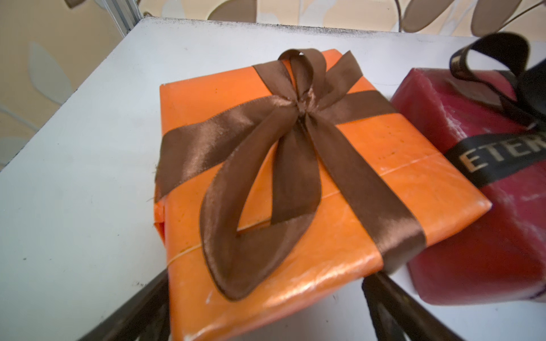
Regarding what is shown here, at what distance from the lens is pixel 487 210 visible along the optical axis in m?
0.088

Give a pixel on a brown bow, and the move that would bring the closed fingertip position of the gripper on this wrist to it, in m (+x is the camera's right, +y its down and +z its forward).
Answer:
(301, 106), offset (0.018, -0.087, 0.020)

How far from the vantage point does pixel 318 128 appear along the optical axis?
0.344ft

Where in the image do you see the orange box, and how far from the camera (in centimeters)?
[384,165], 9.4 centimeters

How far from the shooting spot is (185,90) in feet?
0.434

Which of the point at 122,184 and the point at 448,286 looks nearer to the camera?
the point at 448,286

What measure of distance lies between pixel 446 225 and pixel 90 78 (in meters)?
0.387

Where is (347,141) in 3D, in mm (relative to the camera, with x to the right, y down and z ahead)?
(40, -14, 101)

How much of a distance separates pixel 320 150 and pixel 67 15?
1.310 feet

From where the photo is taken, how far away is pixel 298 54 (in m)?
0.143

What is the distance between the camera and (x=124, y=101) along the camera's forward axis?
0.231 meters

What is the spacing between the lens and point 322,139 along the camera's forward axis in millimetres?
101

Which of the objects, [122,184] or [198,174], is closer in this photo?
[198,174]

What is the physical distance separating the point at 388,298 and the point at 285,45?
1.084 feet

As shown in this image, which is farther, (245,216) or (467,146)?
(467,146)

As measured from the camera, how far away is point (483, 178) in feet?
0.311

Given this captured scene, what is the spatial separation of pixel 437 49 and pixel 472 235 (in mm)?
346

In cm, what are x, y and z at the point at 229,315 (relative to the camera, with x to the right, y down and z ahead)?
(-1.4, 4.4, 6.2)

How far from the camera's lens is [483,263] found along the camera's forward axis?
93mm
